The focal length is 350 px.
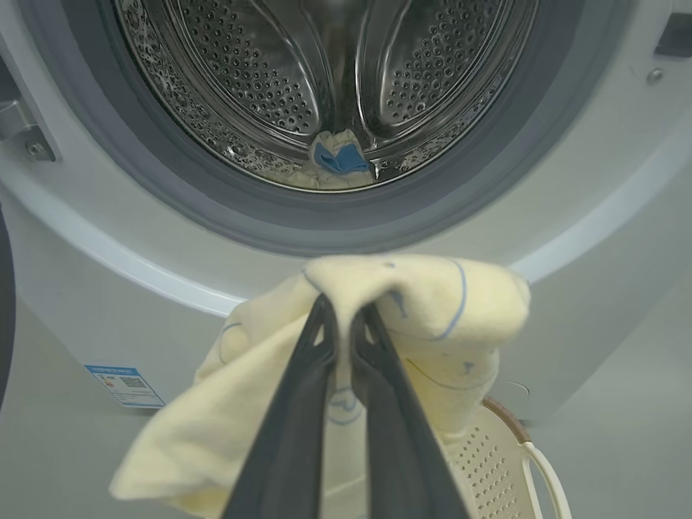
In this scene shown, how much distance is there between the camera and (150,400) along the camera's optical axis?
1.500 feet

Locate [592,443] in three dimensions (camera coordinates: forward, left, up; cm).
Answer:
(47.7, -33.5, -25.0)

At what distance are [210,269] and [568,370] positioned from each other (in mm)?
409

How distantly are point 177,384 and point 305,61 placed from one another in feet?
1.603

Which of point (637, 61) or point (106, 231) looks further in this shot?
point (106, 231)

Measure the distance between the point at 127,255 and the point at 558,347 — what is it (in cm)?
42.9

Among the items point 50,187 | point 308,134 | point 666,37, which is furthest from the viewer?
point 308,134

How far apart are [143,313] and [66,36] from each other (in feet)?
0.751

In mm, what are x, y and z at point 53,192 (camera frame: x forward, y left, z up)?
(272, 230, 53)

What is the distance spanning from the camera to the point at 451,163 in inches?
11.18

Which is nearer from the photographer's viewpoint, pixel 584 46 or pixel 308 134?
pixel 584 46

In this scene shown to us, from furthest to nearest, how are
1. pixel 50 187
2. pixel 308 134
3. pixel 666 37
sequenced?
pixel 308 134 → pixel 50 187 → pixel 666 37

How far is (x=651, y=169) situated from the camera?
0.238 m

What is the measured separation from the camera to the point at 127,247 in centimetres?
30.3

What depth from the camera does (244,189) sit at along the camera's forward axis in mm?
316

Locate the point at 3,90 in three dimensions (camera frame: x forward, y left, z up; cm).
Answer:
(21.6, 22.2, 11.0)

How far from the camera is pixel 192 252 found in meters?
0.307

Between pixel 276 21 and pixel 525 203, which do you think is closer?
pixel 525 203

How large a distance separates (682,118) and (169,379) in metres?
0.521

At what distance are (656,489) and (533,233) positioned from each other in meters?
0.422

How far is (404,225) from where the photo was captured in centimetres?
29.0

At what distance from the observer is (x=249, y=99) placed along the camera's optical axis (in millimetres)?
568

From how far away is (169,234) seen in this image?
0.295 m
